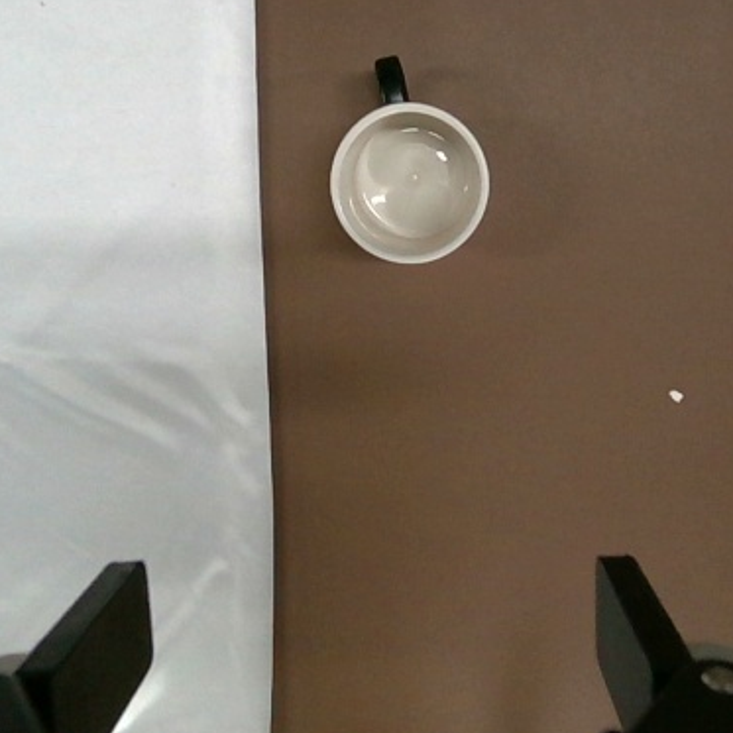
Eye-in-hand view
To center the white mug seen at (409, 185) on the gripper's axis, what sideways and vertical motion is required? Right by 0.3 cm; up by 9.2 cm.
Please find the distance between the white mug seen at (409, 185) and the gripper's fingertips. Around 40.4 cm.
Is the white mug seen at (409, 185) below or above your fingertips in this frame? Above.
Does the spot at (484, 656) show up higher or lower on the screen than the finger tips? Lower.
